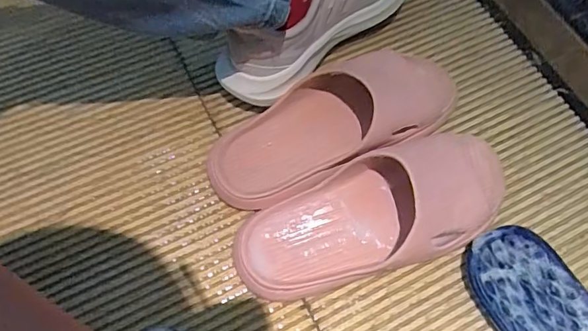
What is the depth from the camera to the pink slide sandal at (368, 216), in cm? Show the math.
Opposite edges: (233, 255), (502, 173)
Physical size parallel to the image plane ≈ 24.8 cm
Size in the image = √((502 - 233)² + (255 - 173)²) = 281 px
Focal length ≈ 470 px
Distance from the camera = focal length · physical size / size in the image = 470 · 24.8 / 281 = 41.5 cm
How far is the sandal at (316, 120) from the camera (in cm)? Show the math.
Opposite edges: (209, 181), (446, 73)
Physical size parallel to the image plane ≈ 25.3 cm
Size in the image = √((446 - 209)² + (181 - 73)²) = 260 px
Distance from the camera = focal length · physical size / size in the image = 470 · 25.3 / 260 = 45.7 cm
